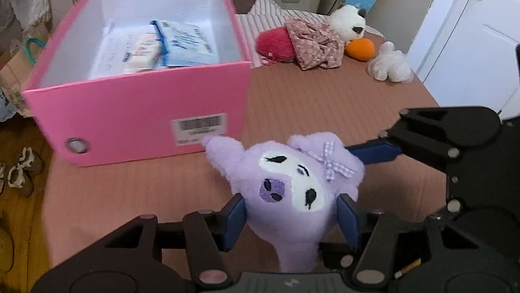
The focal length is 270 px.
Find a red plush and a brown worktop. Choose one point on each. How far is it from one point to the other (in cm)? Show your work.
Red plush: at (272, 42), depth ≈ 37.9 cm
Brown worktop: at (323, 102), depth ≈ 36.1 cm
Offset in the image plane ≈ 11.6 cm
Depth offset = 37.9 - 36.1 = 1.8 cm
Straight-line distance = sqrt(offset in the image plane^2 + depth offset^2) = sqrt(11.6^2 + 1.8^2) = 11.7 cm
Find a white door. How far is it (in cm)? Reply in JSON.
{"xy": [495, 15], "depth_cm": 69.3}
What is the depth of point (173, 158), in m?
0.26
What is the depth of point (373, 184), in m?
0.29
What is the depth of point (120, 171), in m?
0.23
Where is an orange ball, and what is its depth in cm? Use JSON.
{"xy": [360, 49], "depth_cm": 43.3}
